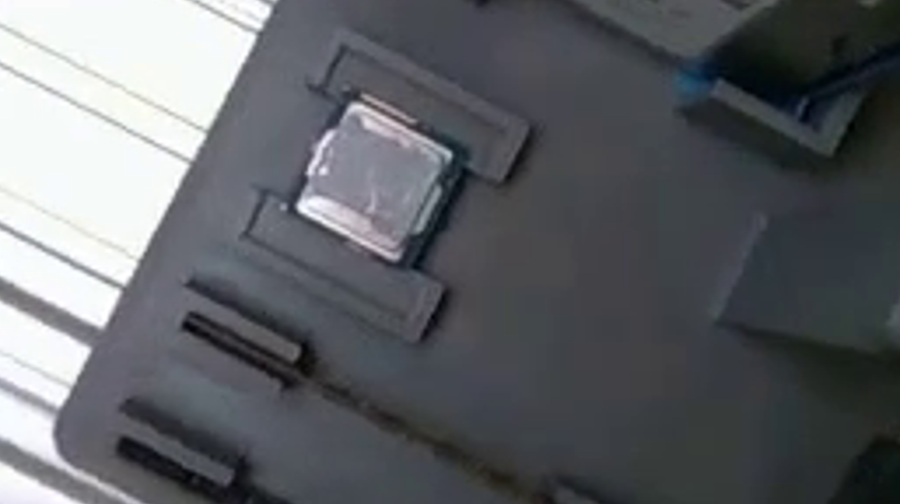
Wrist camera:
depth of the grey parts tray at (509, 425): 36.8 centimetres
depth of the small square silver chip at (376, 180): 35.5 centimetres
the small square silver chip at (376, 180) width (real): 3.6 centimetres
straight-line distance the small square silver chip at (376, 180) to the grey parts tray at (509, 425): 7.4 centimetres
